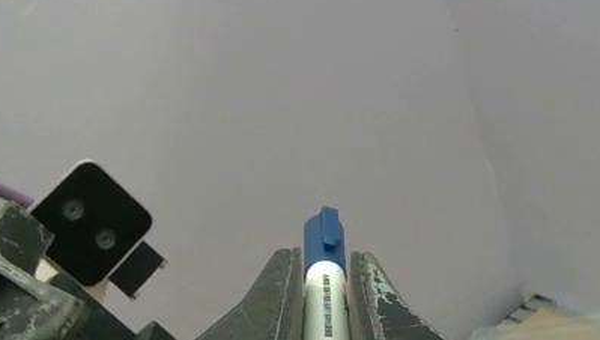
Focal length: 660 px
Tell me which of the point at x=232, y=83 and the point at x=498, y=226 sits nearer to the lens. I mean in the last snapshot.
point at x=232, y=83
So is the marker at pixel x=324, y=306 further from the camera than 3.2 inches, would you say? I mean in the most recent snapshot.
yes
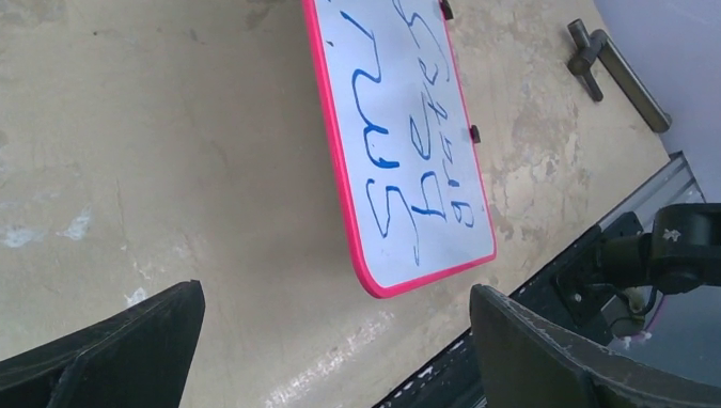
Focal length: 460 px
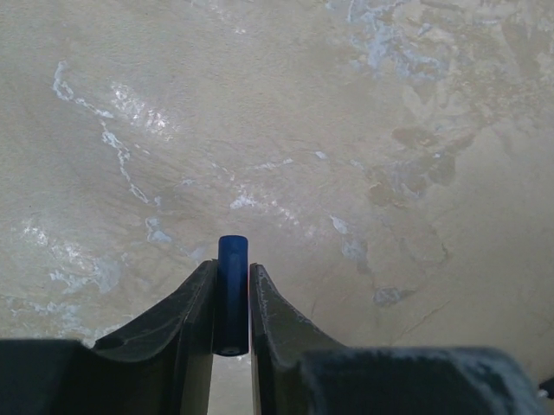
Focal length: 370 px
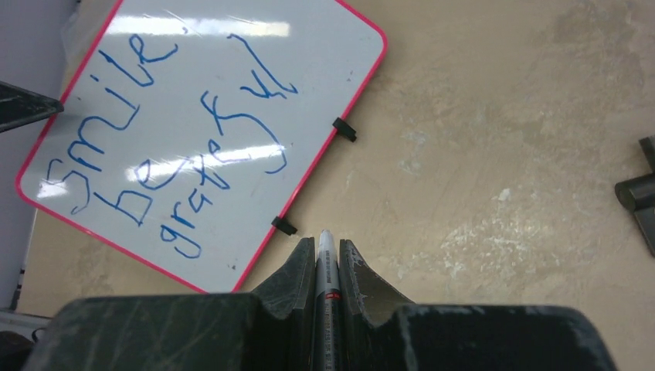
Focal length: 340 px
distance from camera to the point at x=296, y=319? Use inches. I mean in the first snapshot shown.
4.4
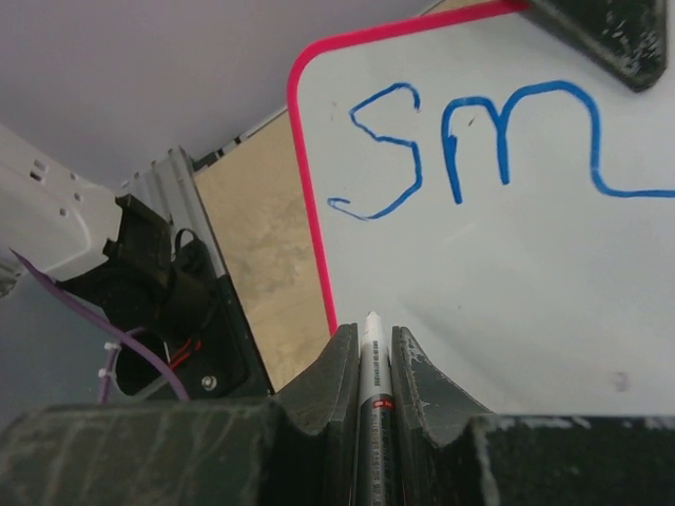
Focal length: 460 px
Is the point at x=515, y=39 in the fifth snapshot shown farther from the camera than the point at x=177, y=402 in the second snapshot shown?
yes
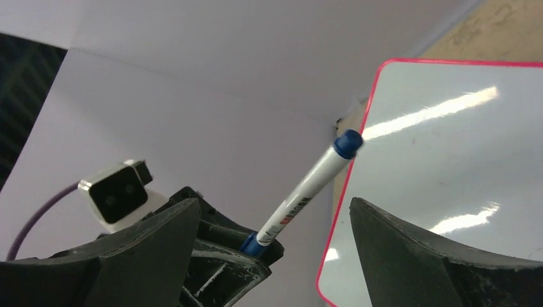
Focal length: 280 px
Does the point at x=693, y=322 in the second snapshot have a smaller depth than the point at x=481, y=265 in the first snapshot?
yes
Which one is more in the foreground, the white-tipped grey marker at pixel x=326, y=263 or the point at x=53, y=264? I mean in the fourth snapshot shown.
white-tipped grey marker at pixel x=326, y=263
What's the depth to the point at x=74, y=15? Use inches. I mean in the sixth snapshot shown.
28.6
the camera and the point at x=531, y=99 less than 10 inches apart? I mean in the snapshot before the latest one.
yes
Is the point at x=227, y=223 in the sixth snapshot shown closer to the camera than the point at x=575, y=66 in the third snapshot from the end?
yes
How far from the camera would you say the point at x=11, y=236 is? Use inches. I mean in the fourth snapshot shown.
26.9
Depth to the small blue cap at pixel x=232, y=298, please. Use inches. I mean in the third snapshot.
4.8
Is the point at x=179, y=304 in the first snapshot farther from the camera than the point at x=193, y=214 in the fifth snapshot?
yes
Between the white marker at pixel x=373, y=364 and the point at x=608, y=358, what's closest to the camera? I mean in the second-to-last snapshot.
white marker at pixel x=373, y=364
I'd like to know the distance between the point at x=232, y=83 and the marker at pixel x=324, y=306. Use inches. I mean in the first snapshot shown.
24.0
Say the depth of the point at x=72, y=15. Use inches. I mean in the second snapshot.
14.4
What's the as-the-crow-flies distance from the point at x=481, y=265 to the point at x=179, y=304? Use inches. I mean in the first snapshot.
17.0
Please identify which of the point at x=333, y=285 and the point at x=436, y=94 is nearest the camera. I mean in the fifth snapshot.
point at x=436, y=94
